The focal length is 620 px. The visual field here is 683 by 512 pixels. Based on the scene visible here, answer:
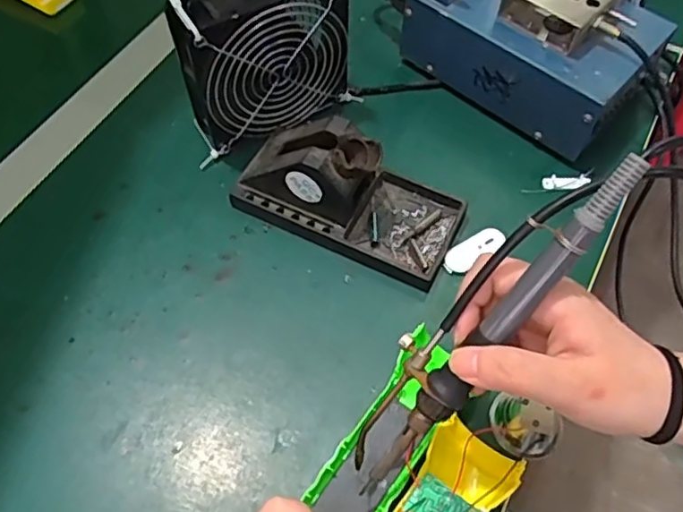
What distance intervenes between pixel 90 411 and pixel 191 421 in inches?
2.49

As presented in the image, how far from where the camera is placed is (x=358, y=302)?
428 mm

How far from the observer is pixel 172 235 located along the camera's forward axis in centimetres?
45.5

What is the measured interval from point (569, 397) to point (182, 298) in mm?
267

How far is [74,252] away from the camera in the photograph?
17.41 inches

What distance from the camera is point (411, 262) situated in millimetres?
432

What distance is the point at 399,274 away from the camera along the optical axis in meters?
0.43

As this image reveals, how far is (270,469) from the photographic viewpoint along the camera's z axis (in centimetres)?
37.0

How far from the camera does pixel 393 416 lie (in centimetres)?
37.3

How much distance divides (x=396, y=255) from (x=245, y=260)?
0.353ft

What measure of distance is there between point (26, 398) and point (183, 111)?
0.24 metres

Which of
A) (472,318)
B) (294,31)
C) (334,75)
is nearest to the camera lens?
(472,318)

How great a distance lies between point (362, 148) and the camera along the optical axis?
1.353ft

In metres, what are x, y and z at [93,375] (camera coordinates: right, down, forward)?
(-0.159, 0.077, 0.400)

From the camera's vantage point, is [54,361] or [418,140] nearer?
[54,361]

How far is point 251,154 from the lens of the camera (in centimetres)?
50.0

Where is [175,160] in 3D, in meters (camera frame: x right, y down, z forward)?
(-0.129, -0.074, 0.486)

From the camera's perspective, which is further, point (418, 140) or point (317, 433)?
point (418, 140)

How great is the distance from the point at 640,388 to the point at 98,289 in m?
0.34

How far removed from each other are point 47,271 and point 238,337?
0.14 m

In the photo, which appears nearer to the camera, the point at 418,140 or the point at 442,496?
the point at 442,496

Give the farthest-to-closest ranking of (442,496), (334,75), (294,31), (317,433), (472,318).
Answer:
(334,75), (294,31), (317,433), (442,496), (472,318)

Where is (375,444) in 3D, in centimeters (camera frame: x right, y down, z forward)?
(2.0, 11.2, 37.1)
